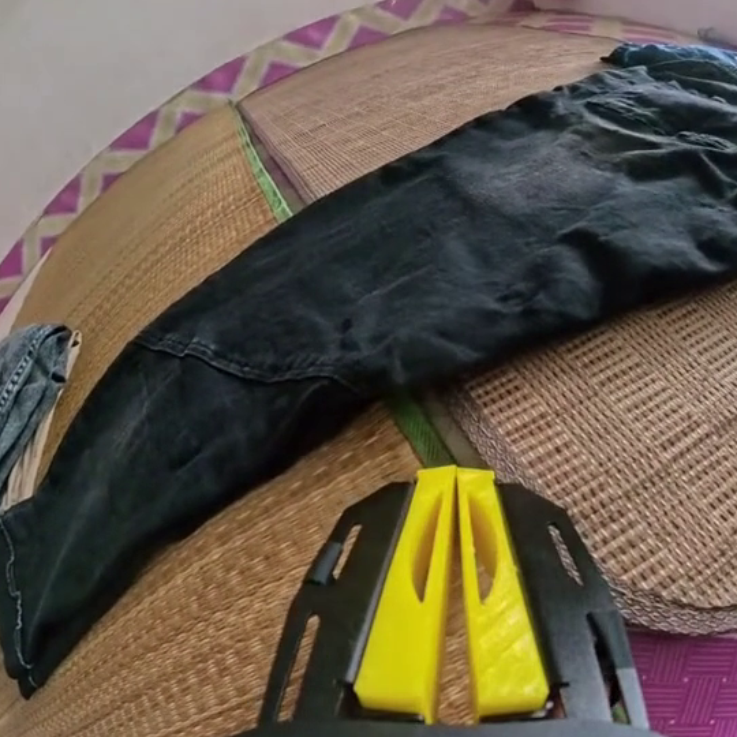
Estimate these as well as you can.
The camera sees the surface at (298, 291) at a depth of 12in.
In camera coordinates, the surface at (201, 614) has a depth of 7in.
The actual distance between the surface at (277, 386) and the surface at (201, 614) is close to 6in.
The 3D distance between the surface at (463, 189) and the surface at (303, 290) comes to 7in.
A string stretched from the surface at (657, 680) to the surface at (298, 291) would measure 14in.
